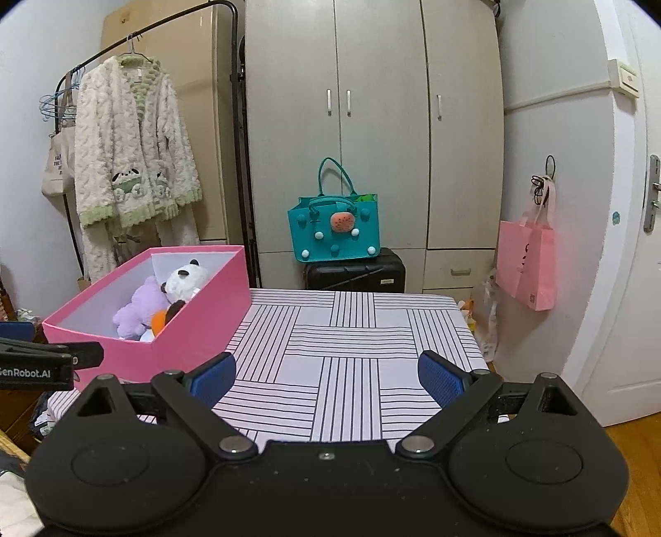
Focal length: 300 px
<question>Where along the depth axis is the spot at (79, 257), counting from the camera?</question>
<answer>Around 120.5 centimeters.</answer>
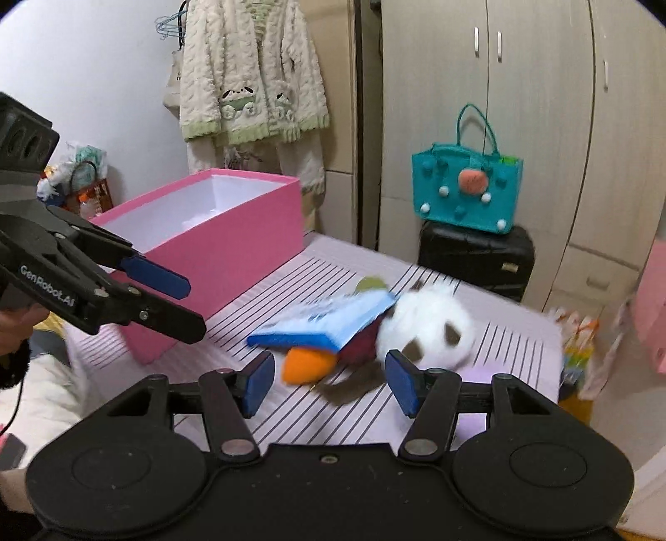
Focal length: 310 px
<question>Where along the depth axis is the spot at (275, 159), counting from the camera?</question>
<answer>Around 134.8 centimeters.</answer>
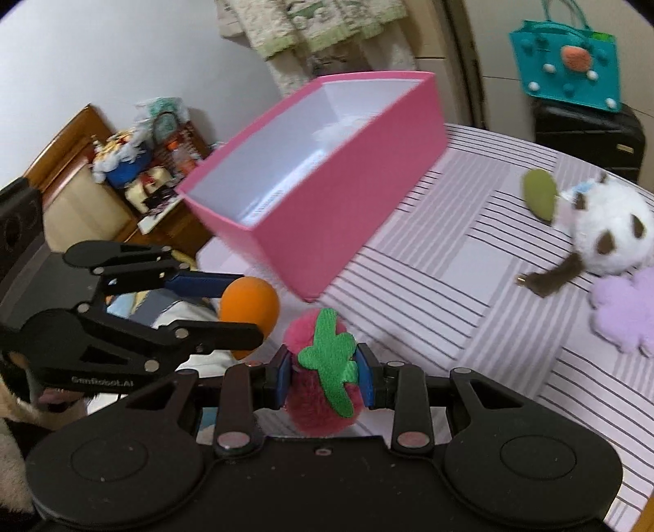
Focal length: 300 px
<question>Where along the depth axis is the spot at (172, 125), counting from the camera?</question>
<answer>Around 104.4 centimeters.</answer>
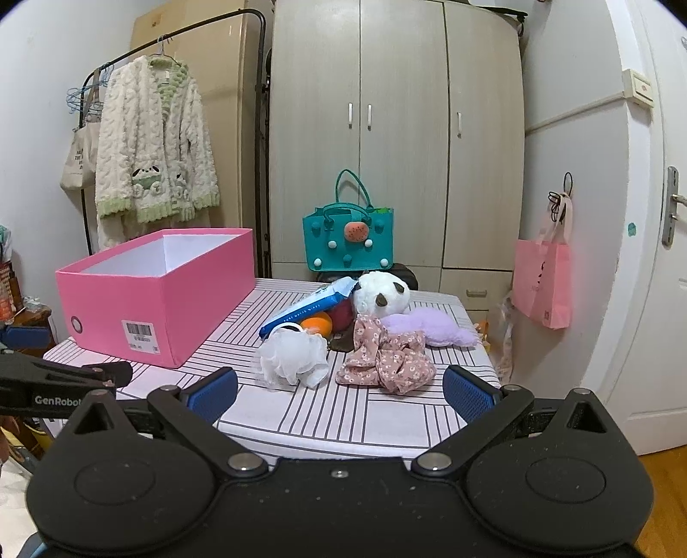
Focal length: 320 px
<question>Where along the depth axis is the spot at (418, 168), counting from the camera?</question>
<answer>Around 114.4 centimeters.</answer>
